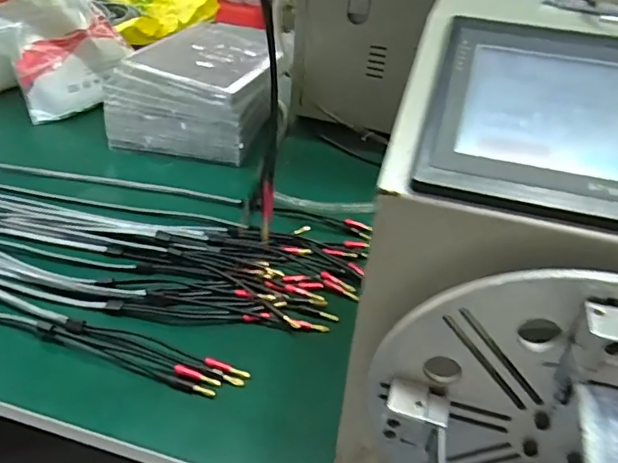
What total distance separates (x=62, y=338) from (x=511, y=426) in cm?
42.4

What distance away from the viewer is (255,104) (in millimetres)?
879

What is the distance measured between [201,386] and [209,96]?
0.473 m

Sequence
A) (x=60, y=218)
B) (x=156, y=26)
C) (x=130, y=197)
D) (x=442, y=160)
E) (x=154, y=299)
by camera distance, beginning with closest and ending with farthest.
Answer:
(x=442, y=160), (x=154, y=299), (x=60, y=218), (x=130, y=197), (x=156, y=26)

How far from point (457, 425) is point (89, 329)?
0.384m

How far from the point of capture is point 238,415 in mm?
487

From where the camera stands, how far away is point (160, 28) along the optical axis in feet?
4.288

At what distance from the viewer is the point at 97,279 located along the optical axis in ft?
1.982

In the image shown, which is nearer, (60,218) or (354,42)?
(60,218)

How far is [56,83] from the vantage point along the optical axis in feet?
3.036

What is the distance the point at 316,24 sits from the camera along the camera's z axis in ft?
2.972

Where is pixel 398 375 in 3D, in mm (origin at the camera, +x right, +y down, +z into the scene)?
(52, 84, 315)

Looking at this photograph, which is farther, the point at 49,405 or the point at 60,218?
the point at 60,218

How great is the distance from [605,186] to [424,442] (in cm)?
16.6

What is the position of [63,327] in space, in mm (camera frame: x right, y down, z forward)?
(-247, 97, 545)

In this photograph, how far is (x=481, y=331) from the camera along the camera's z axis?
11.03 inches

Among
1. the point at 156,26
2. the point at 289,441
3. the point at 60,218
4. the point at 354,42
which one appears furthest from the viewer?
the point at 156,26

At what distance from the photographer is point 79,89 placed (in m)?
0.955

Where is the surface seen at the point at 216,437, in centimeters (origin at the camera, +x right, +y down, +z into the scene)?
(-8.0, 17.8, 47.0)

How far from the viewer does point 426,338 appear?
0.296m

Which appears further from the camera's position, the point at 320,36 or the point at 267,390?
the point at 320,36

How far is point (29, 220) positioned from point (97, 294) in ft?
0.640

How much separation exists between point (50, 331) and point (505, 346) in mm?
442
